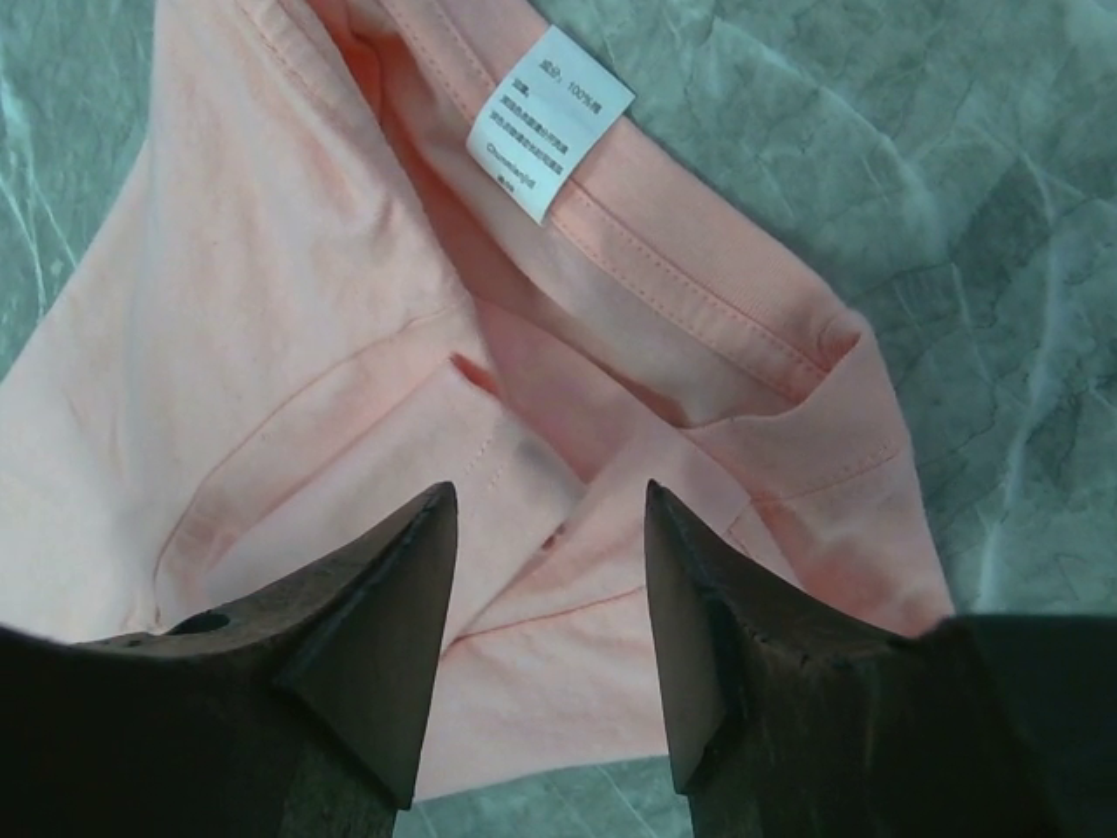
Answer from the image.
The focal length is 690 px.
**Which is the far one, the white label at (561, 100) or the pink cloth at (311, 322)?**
It would be the pink cloth.

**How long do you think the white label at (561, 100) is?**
around 34 millimetres

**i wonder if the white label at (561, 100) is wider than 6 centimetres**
no

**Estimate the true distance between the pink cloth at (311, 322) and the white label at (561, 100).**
My estimate is 86 millimetres.

